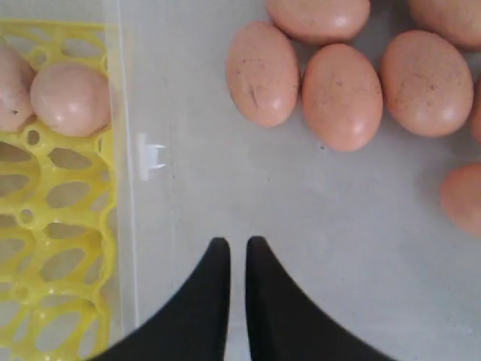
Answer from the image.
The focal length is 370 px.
does the gripper need to shift right to line up with the brown egg located at [341, 86]
1) No
2) Yes
=> 2
Please tell me how far I should go up or down in the gripper's own frame to center on the brown egg located at [341, 86].
1) down by 4.3 centimeters
2) up by 4.3 centimeters
=> 2
If the hand keeps moving straight where it points, how far until the fingertips are level with the brown egg located at [341, 86]?
1) 3.0 centimeters
2) 1.7 centimeters
3) 5.2 centimeters
4) 9.0 centimeters
=> 4
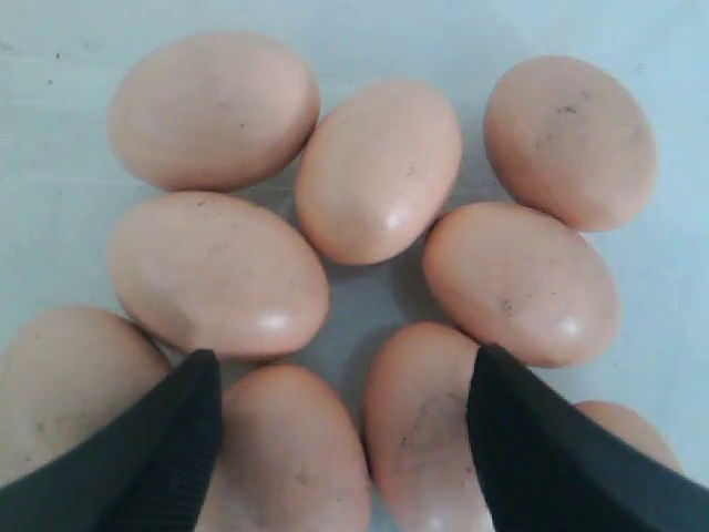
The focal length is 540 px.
does the gripper need to shift right to line up with the brown egg located at [569, 143]
1) No
2) Yes
=> 2
Please tell me how far I should go up or down in the gripper's own frame to center on the brown egg located at [569, 143].
1) up by 4.7 centimeters
2) down by 4.7 centimeters
=> 1
If the hand keeps moving straight where it points, how far until the fingertips are level with the brown egg located at [569, 143]?
1) 3.7 centimeters
2) 1.8 centimeters
3) 0.9 centimeters
=> 1
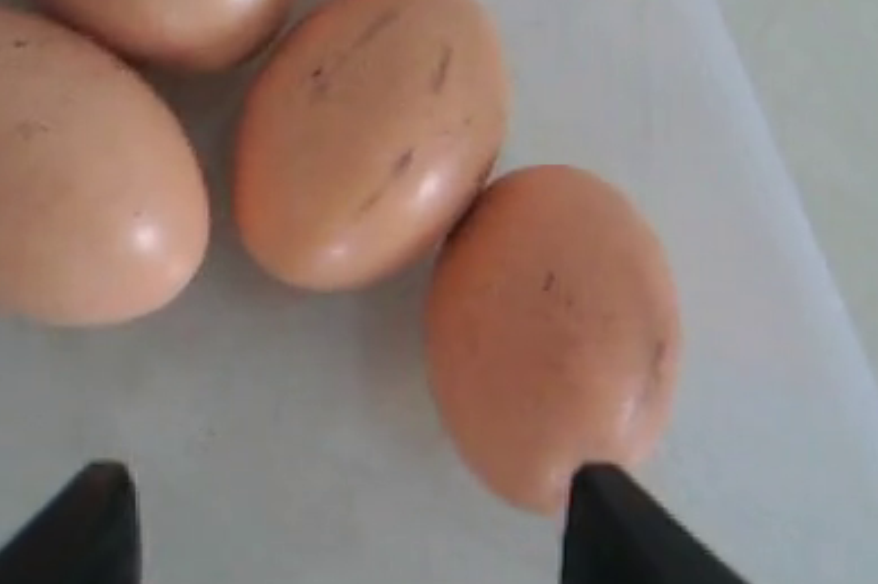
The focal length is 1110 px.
does the gripper need to shift right to line up with the brown egg located at [21, 156]
1) Yes
2) No
=> 2
Please tell me how far I should go up or down in the gripper's own frame to center on the brown egg located at [21, 156].
1) up by 3.0 centimeters
2) down by 3.0 centimeters
=> 1
If the hand keeps moving straight where it points, how far until the fingertips are level with the brown egg located at [21, 156]?
1) 2.3 centimeters
2) 4.8 centimeters
=> 2
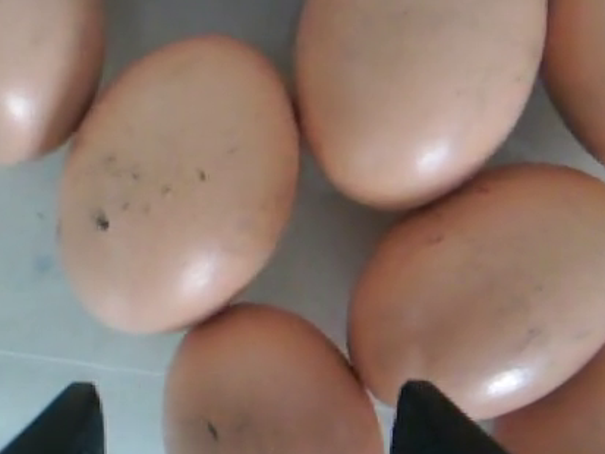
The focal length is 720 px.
Please tell me how far I should go up or down in the gripper's own frame to center on the brown egg located at [273, 434]. Measure in cm.
=> Down by 0.5 centimeters
If the hand keeps moving straight where it points, how far until the fingertips are level with the brown egg located at [273, 434], in cm?
=> 0.7 centimeters
